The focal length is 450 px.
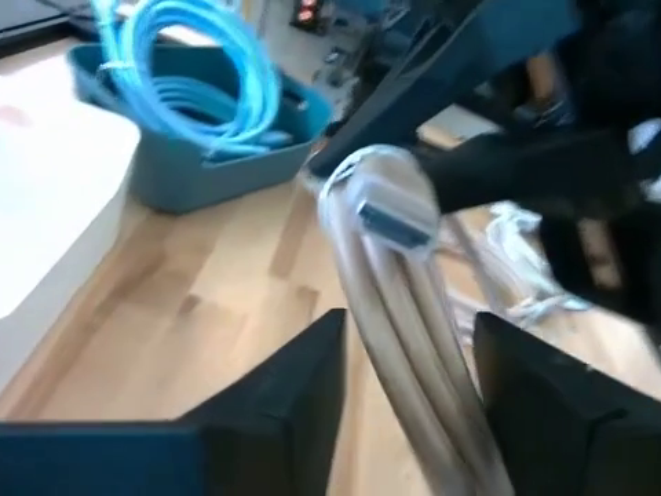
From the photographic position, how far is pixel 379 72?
514 millimetres

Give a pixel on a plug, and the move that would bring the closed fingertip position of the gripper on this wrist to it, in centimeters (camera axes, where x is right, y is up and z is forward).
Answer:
[395,212], offset (-0.7, 2.7, -1.8)

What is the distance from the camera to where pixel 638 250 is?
0.483ft

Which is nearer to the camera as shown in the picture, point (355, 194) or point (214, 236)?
point (355, 194)

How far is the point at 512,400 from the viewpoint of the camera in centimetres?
7.9

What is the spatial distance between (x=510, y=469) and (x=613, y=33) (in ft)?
0.39

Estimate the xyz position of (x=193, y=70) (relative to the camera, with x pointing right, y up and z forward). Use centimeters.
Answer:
(-13.2, 17.2, 44.8)

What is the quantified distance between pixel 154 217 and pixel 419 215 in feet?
1.02

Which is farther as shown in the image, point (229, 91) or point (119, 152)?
point (229, 91)

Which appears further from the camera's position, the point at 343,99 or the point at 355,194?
the point at 343,99

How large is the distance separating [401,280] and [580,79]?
9.5 cm

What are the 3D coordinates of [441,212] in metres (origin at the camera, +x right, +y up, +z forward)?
(0.032, 0.010, 0.126)

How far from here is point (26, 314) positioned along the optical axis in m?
0.22

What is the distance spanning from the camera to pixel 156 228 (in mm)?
355

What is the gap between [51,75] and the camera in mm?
472

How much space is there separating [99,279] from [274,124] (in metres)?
0.25

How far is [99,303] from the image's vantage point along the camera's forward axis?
289 millimetres

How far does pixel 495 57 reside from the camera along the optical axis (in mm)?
114
